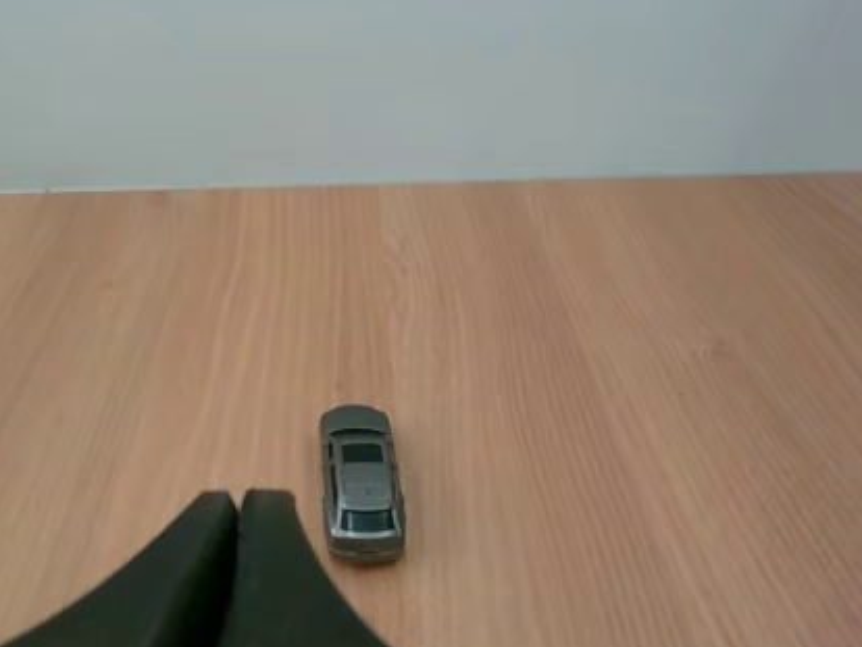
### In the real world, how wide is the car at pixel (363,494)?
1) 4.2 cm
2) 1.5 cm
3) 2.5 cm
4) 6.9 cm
3) 2.5 cm

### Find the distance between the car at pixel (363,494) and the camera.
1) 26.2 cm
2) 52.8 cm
1) 26.2 cm

